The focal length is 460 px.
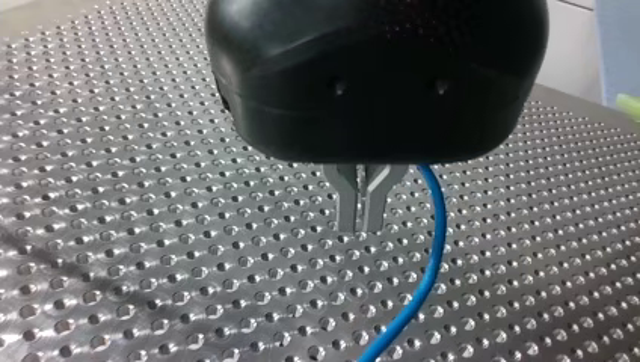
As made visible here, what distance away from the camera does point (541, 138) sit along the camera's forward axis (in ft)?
1.631

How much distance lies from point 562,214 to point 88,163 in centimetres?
37.8

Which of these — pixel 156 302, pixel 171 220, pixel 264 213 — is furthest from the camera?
pixel 264 213

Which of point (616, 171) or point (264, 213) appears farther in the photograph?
point (616, 171)

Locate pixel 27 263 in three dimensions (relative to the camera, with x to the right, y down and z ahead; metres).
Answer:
(-0.163, 0.037, 0.252)

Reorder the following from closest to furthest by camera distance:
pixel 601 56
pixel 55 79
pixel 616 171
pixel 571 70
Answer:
1. pixel 55 79
2. pixel 616 171
3. pixel 601 56
4. pixel 571 70

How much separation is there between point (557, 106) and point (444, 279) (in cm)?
37.8

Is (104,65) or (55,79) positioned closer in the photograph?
(55,79)

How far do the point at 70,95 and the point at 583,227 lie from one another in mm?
439

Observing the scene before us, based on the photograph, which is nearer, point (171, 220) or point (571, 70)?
point (171, 220)

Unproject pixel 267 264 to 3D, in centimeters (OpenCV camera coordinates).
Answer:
(-3.6, 4.3, 28.6)

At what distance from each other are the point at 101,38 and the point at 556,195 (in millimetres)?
462

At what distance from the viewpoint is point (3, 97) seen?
0.356 m

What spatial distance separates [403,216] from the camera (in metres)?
0.349

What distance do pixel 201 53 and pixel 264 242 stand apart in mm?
272

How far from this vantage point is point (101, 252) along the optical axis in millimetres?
267

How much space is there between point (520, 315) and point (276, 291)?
0.518 feet

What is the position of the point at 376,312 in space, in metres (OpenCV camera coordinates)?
(0.031, 0.071, 0.276)

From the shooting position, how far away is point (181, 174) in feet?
1.093

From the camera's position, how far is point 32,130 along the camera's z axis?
334mm

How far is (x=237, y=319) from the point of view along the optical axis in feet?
0.829

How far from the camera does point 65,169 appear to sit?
0.316m

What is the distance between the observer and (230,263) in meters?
0.281
